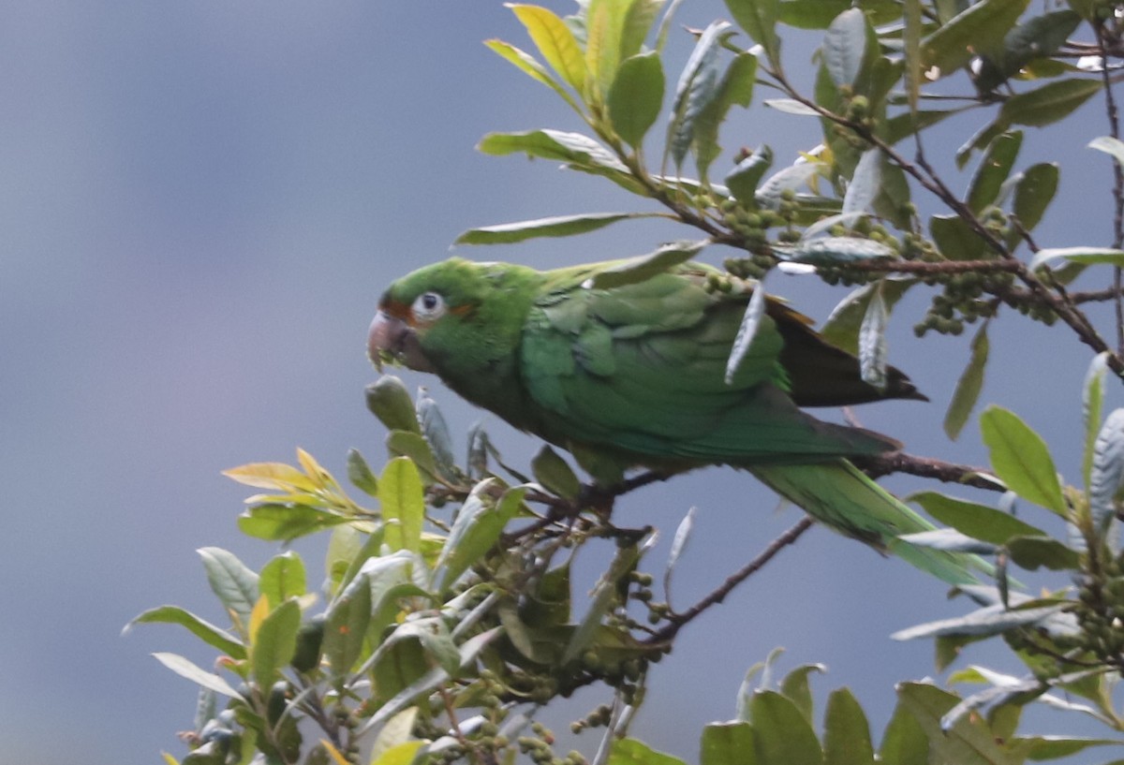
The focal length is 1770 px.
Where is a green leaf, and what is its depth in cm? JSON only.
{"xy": [545, 228], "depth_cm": 52.6}
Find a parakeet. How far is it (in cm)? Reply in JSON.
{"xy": [657, 380], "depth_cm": 67.9}
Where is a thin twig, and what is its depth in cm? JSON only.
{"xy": [732, 581], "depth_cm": 60.8}
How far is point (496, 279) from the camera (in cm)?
73.3
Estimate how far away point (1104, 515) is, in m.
0.451
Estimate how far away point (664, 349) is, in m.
0.675
